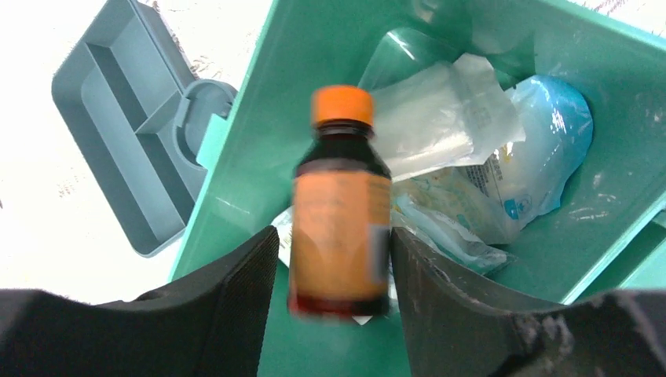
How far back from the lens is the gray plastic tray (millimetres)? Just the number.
336

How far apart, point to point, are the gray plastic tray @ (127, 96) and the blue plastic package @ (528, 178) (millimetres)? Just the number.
360

